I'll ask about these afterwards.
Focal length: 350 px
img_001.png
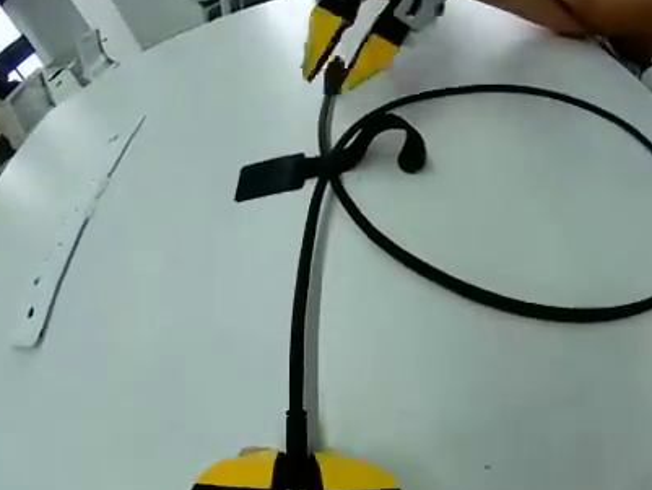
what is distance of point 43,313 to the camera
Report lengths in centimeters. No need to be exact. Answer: 20 cm
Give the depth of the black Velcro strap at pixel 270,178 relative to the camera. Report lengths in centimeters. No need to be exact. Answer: 22 cm
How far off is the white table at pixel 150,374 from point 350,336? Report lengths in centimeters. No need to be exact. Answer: 11 cm
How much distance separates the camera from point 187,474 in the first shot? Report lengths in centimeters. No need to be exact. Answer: 12 cm
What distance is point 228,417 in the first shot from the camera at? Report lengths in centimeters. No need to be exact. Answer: 13 cm
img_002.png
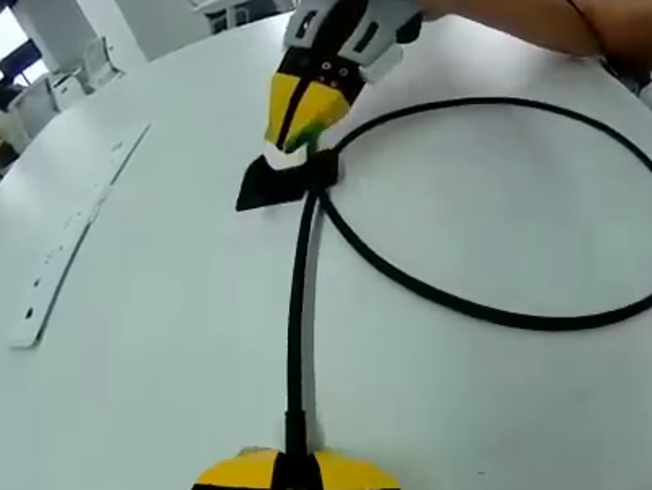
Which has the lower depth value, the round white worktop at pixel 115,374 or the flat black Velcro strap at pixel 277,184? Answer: the round white worktop
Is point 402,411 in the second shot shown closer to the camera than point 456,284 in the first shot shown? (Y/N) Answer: Y
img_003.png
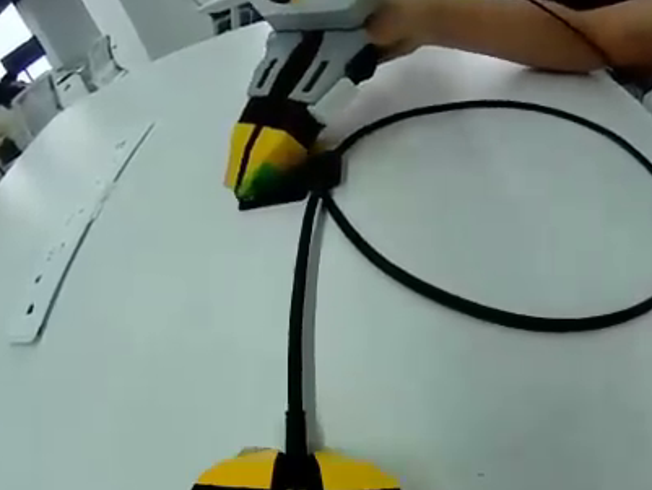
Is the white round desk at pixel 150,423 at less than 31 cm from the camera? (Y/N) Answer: Y
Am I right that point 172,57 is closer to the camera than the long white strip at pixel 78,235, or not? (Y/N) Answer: N
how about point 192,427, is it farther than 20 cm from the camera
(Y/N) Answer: N
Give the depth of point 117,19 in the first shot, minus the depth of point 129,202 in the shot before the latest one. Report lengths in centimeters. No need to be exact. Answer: 268 cm
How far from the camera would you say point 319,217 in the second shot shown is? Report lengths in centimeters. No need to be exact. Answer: 20 cm
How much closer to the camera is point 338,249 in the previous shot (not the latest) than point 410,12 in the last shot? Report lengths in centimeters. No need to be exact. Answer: 4 cm
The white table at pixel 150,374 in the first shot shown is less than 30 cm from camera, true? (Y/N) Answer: Y
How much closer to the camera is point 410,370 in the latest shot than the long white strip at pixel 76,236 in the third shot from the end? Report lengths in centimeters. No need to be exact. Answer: 11 cm
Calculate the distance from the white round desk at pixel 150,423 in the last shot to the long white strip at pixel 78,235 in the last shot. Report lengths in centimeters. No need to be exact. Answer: 21 cm
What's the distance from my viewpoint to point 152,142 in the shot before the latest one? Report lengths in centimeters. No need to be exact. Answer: 33 cm
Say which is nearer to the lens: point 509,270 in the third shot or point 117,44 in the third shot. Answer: point 509,270 in the third shot
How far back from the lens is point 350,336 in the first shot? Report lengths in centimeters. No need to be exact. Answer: 14 cm
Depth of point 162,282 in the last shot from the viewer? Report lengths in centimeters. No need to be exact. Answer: 19 cm
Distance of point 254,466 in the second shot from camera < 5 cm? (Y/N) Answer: N
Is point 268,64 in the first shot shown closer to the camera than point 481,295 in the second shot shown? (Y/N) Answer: N
